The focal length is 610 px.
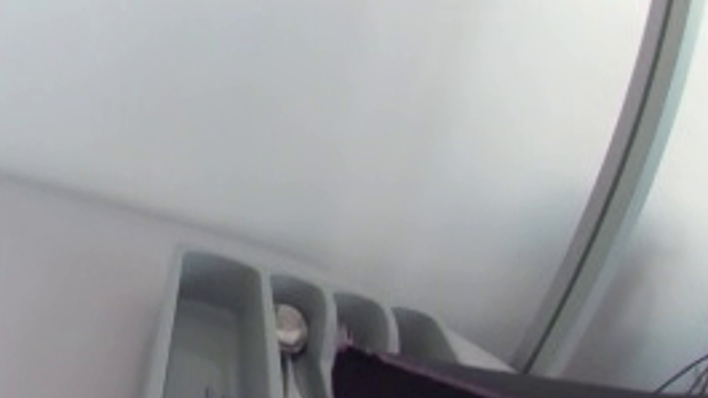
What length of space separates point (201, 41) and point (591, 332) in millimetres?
878

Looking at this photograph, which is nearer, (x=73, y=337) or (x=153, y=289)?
(x=73, y=337)

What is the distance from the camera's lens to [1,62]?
65.4cm

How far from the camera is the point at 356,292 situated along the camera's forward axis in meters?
0.603

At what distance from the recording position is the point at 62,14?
0.662m

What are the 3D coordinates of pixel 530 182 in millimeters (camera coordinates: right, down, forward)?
(285, -25, 943)

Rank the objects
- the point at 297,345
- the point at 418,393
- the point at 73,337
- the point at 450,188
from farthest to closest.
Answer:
the point at 450,188 > the point at 297,345 > the point at 73,337 > the point at 418,393

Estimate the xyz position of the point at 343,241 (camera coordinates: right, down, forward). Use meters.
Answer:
(-0.015, 0.061, 0.876)

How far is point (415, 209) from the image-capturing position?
895 mm

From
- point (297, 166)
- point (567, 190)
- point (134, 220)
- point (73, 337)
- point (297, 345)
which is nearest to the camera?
point (73, 337)

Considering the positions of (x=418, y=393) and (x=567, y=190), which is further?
(x=567, y=190)

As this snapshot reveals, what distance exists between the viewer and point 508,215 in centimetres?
94.9

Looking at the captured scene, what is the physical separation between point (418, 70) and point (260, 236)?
317 millimetres

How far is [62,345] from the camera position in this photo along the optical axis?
0.418m

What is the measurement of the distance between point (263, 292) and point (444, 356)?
0.189m

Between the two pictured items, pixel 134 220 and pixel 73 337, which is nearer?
pixel 73 337

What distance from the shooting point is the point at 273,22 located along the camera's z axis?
2.457 feet

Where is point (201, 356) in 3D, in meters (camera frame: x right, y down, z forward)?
(-0.124, 0.134, 0.489)

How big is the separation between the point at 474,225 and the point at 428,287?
11.7 cm

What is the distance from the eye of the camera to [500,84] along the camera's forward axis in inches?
34.39

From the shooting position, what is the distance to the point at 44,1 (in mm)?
650

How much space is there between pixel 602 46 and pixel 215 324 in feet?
2.440

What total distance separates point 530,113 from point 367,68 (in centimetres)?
27.7
